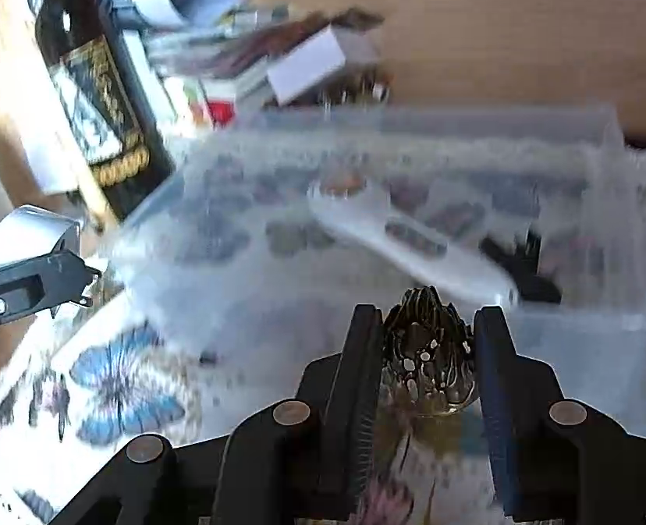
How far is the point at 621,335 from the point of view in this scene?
0.134 metres

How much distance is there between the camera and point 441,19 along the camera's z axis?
356 millimetres

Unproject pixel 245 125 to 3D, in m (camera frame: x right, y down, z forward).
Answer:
(-0.064, -0.106, 0.368)

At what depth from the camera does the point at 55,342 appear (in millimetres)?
297

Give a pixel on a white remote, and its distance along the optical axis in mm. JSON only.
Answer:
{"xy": [413, 247], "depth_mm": 262}

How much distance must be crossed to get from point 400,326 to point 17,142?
489 mm

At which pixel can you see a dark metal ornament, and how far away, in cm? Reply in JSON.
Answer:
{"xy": [427, 352], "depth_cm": 11.5}

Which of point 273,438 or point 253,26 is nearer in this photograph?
point 273,438

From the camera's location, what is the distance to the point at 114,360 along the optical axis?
0.282 meters

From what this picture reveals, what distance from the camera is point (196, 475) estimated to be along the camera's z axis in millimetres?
74

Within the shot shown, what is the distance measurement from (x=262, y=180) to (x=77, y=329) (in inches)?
7.38

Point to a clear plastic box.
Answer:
[607,321]

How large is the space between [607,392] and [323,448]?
144mm

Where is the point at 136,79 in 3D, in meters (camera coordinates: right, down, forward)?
(-0.165, -0.146, 0.367)

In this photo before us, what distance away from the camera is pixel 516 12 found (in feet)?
1.059

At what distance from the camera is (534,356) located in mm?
162

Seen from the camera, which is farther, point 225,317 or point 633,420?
point 225,317

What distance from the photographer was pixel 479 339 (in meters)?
0.105

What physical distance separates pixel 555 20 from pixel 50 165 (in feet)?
1.679

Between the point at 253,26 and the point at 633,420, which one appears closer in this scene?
the point at 633,420
